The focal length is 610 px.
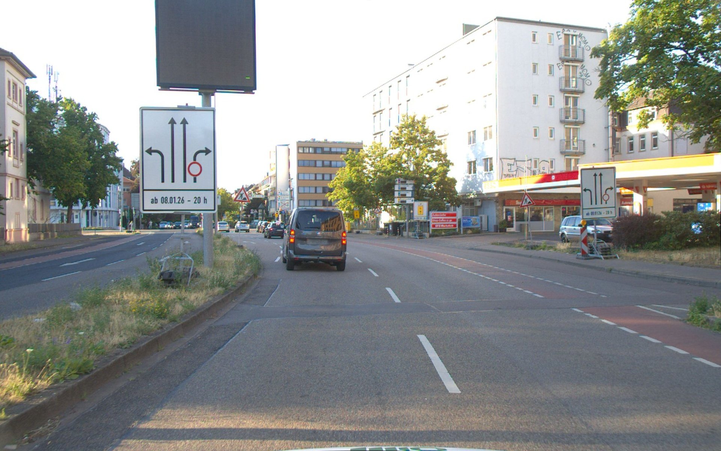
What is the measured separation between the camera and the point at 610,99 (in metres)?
19.4

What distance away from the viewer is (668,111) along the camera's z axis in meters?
18.0

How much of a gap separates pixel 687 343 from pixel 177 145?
9.48m

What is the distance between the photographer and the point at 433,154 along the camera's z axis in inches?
2206

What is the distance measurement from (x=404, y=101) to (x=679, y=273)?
59.0 m

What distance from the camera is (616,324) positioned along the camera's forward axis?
9290 millimetres

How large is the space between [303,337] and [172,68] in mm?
9732

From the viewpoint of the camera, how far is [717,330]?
895 cm

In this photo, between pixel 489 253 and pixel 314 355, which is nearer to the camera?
pixel 314 355

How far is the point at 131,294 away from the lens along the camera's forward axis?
10358 millimetres

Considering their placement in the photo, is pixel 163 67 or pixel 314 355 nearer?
pixel 314 355

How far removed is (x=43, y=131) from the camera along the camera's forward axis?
156 ft

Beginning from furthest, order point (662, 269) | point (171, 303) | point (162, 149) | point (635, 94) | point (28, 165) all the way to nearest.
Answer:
point (28, 165)
point (635, 94)
point (662, 269)
point (162, 149)
point (171, 303)

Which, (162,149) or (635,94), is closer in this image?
(162,149)

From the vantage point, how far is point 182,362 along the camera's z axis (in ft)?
21.4

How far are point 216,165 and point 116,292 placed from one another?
3.20 meters

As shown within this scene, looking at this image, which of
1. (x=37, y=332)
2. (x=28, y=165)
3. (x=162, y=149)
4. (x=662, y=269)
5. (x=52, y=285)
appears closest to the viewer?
(x=37, y=332)

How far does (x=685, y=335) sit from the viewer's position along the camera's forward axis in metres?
8.55

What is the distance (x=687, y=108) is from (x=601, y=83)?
2.55 metres

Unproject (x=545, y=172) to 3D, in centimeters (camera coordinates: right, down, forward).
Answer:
(1339, -349, 4533)

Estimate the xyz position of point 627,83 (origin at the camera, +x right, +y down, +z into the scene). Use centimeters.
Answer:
(758, -381, 1759)

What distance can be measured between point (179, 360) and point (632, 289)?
11106 mm

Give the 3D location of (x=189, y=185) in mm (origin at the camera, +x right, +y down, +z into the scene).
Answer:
(-3552, -702, 12154)
